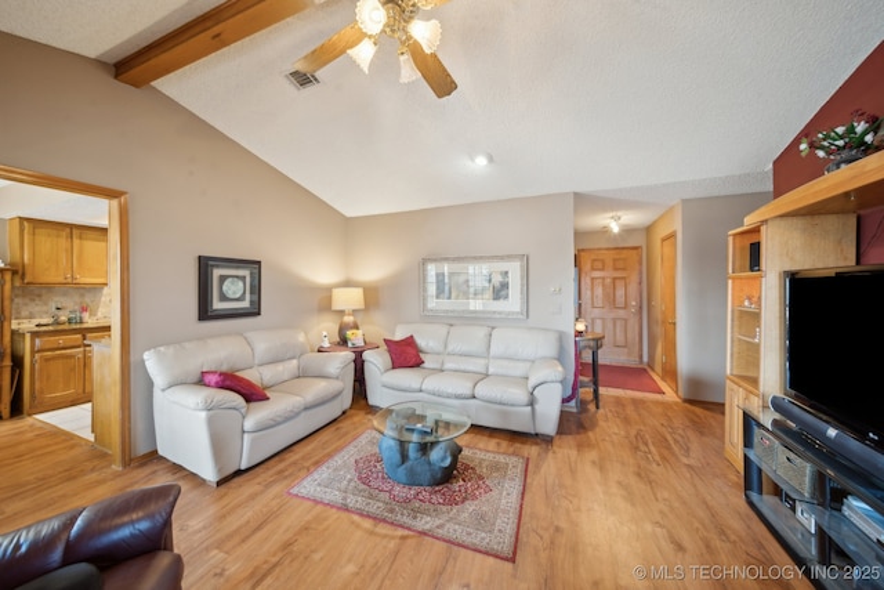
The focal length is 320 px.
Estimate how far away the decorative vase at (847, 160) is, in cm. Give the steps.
Endpoints: (824, 169), (864, 151)
Actual size ≈ 22.0 cm
Size in pixels = sqrt((864 - 824)^2 + (169 - 151)^2) = 44 px
Depth = focal length * actual size / size in pixels = 320 * 22.0 / 44 = 160.0 cm
